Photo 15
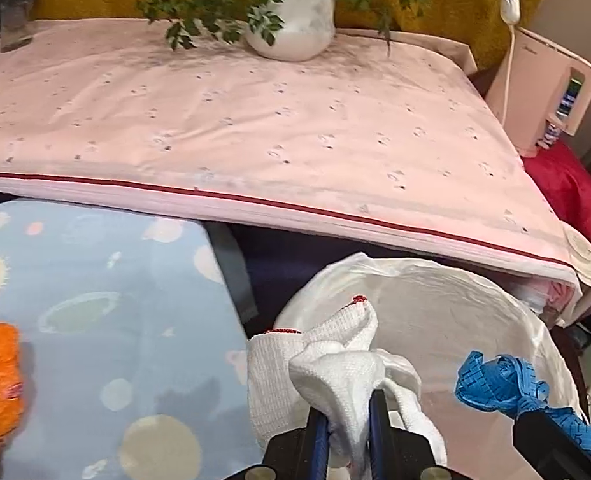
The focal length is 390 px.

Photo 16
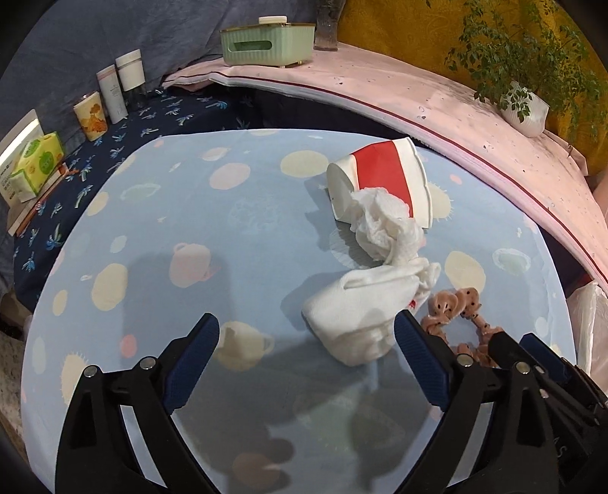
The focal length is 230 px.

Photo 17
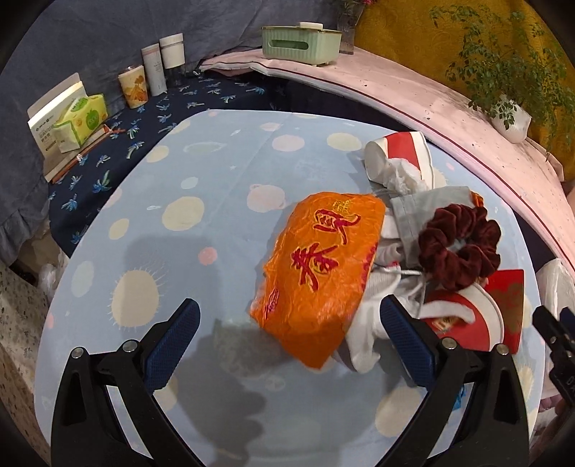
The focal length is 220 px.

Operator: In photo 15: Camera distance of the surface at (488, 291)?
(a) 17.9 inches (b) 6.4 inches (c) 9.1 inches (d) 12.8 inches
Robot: (d) 12.8 inches
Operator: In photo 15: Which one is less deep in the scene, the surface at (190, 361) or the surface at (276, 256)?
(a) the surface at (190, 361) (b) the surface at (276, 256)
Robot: (a) the surface at (190, 361)
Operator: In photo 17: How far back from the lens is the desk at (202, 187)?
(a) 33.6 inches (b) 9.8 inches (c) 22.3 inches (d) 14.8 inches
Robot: (b) 9.8 inches
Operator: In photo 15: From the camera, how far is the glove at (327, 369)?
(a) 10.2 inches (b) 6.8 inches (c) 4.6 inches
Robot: (c) 4.6 inches
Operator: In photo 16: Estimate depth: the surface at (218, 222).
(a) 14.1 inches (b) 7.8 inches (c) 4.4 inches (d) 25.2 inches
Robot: (b) 7.8 inches
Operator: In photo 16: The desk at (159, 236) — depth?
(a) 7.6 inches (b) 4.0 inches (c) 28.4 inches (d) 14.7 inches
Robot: (a) 7.6 inches
